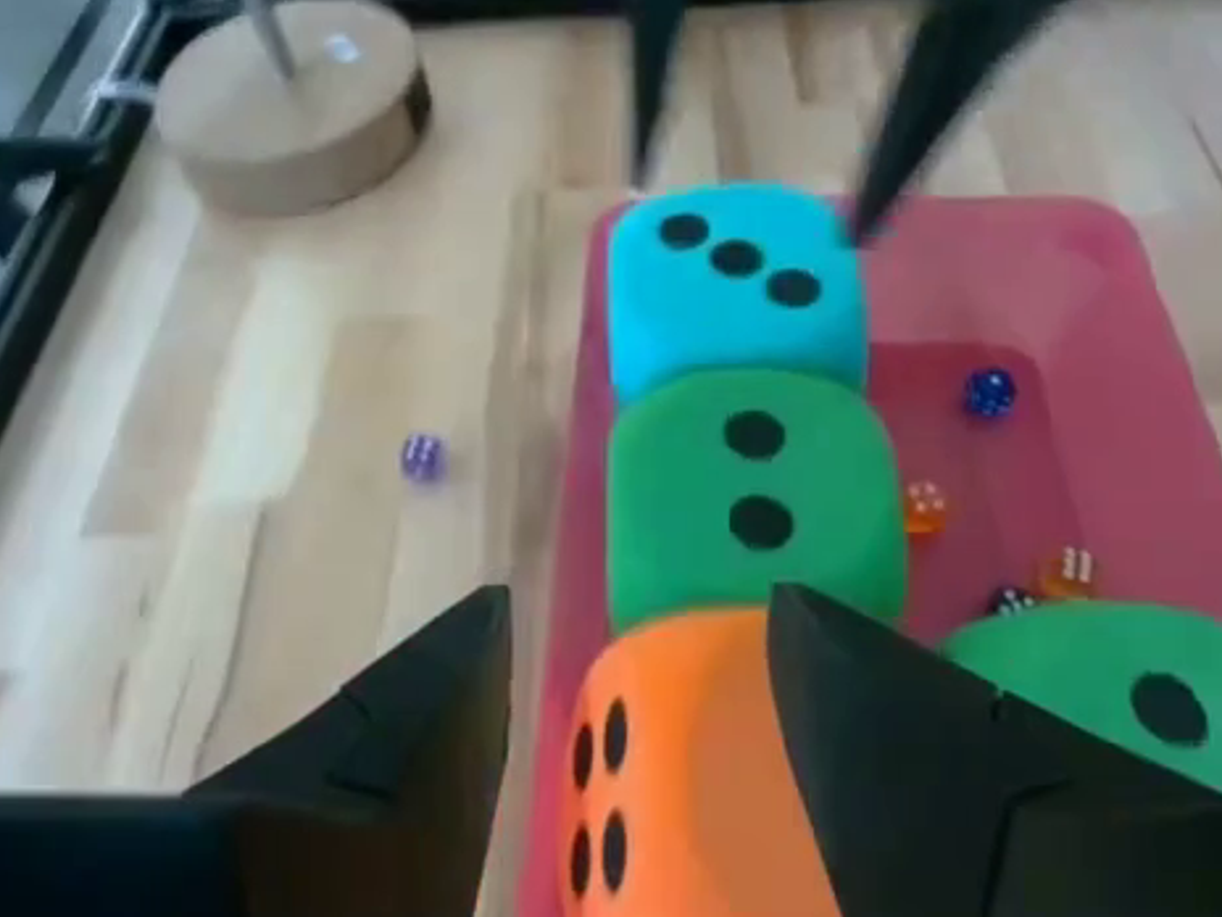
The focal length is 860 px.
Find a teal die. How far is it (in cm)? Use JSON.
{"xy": [733, 262], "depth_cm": 27.1}
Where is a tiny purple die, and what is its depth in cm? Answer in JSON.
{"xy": [422, 446], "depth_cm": 33.1}
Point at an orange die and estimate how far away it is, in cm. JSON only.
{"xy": [686, 836], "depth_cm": 16.8}
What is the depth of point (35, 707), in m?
0.300
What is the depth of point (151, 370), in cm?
38.0
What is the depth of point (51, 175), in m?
0.435
